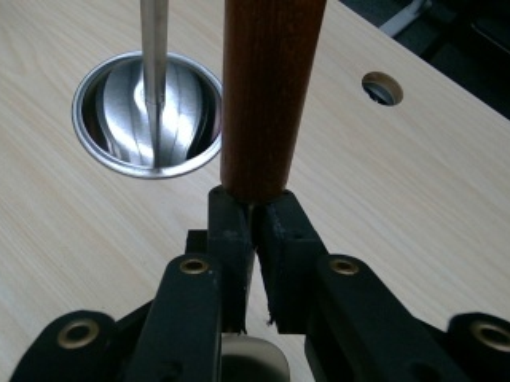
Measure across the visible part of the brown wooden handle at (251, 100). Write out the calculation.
True span ≈ 1.8 cm
Endpoints: (223, 99), (303, 102)
Apparent span = √((303 − 223)² + (102 − 99)²) = 80 px
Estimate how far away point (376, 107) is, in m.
0.374
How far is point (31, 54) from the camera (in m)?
0.336
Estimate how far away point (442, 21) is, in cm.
149.3
